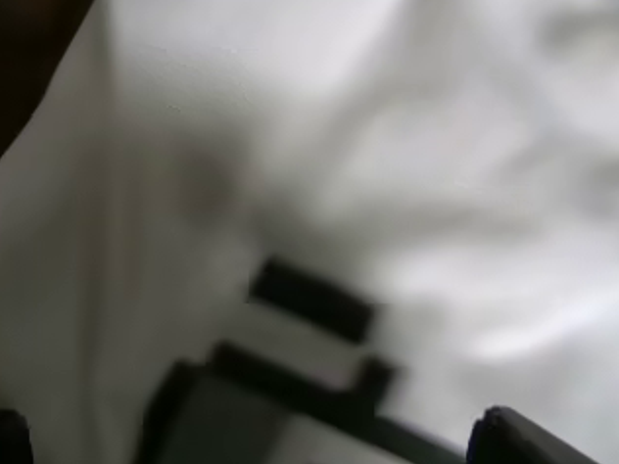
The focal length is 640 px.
The spot at (134, 453) has a depth from the camera of 128 millimeters.
Measured in 3D, the distance from the spot at (353, 408) to the spot at (134, 453) is 51 millimeters.
In camera coordinates, the spot at (353, 408) has a depth of 150 millimeters.
Taking depth into account, the spot at (580, 435) and the spot at (330, 302) are 83 millimeters apart.
Relative to the camera, the spot at (6, 226) sits at a depth of 121 millimeters.
The photo places the spot at (55, 304) at a depth of 124 millimeters.
